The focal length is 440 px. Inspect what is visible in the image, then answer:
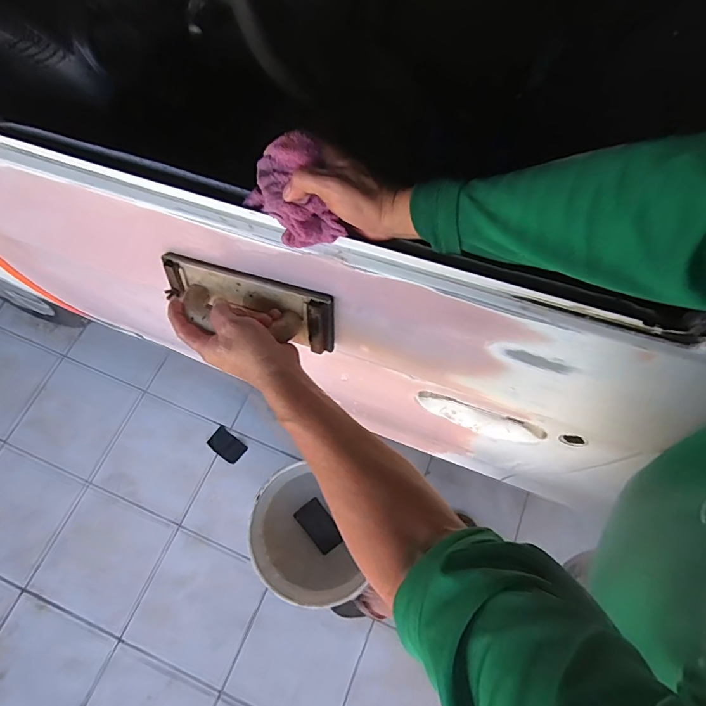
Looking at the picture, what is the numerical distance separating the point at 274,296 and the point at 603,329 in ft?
1.12

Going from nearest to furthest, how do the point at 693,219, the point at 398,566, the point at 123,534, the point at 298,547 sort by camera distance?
the point at 693,219 < the point at 398,566 < the point at 298,547 < the point at 123,534

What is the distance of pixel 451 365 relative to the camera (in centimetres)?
50.6

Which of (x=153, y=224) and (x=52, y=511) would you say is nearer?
(x=153, y=224)

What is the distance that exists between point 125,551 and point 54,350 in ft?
2.25

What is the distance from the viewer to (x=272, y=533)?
1.10m

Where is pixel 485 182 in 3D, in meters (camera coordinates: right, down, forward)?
(0.112, -0.143, 0.371)

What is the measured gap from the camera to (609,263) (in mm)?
327

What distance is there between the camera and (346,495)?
0.37m

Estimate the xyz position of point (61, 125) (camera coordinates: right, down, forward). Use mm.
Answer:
(-416, -325, 627)

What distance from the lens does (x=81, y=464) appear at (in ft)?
4.32

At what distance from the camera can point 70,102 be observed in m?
0.61

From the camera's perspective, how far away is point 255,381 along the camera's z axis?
44.5cm

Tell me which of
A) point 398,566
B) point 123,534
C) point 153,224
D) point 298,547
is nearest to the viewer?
point 398,566

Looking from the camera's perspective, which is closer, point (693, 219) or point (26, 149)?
point (693, 219)

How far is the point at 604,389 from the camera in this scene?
0.44m

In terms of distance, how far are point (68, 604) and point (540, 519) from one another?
1334mm

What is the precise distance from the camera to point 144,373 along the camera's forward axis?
55.70 inches

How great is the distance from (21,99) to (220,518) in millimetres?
1070

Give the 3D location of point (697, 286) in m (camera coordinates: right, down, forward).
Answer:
(0.234, -0.045, 0.299)

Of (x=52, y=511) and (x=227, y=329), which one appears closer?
(x=227, y=329)

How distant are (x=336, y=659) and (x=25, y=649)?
0.82 meters

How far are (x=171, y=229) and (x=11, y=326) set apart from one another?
4.299 ft
